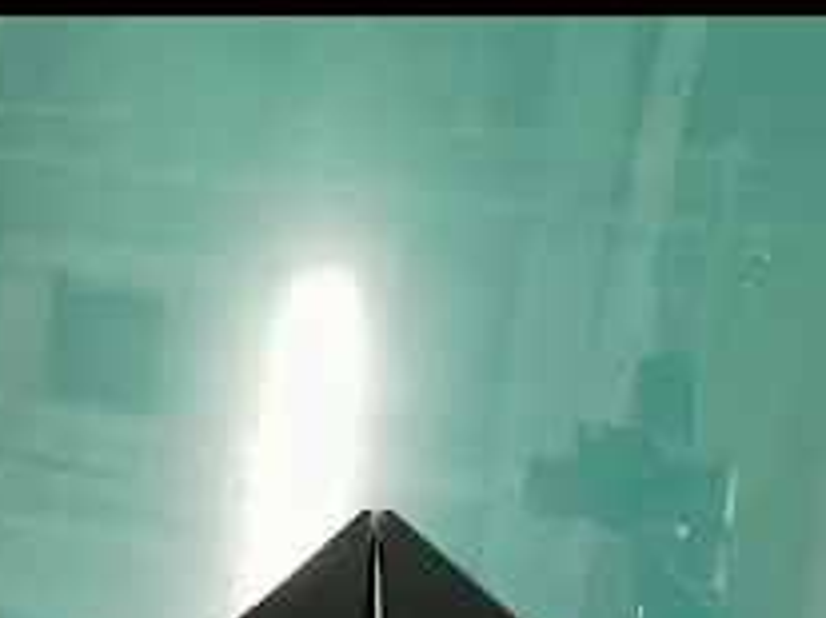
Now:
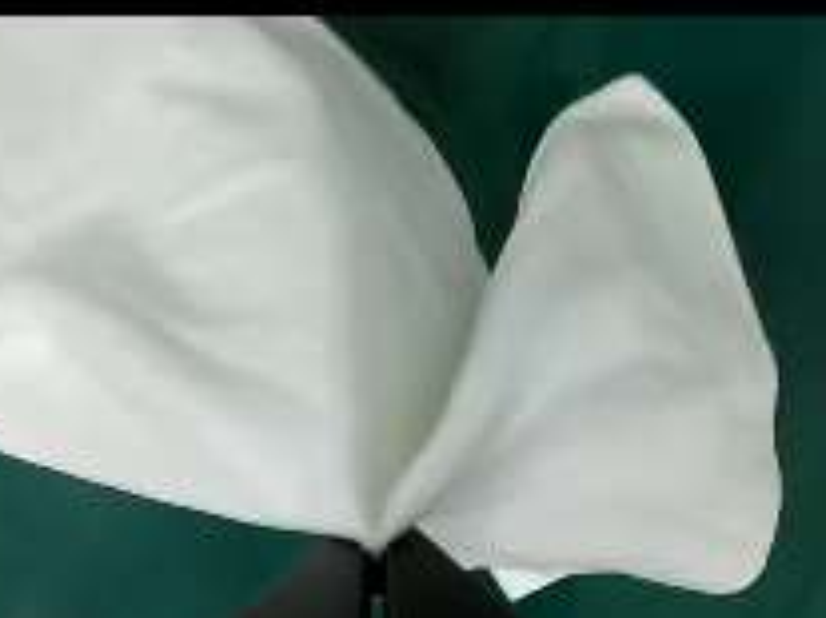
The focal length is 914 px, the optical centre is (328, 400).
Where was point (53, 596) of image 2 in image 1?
out of view
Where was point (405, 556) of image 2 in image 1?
on the gripper
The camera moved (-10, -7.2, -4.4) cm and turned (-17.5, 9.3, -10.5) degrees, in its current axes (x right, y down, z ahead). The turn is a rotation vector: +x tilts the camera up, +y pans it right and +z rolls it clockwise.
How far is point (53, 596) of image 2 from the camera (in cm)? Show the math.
Match in image 1: out of view, so can't triangulate
Estimated depth ≈ 51.3 cm
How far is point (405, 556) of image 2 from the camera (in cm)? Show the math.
Match in image 1: it moves with the camera, so can't triangulate
Estimated depth ≈ 14.2 cm
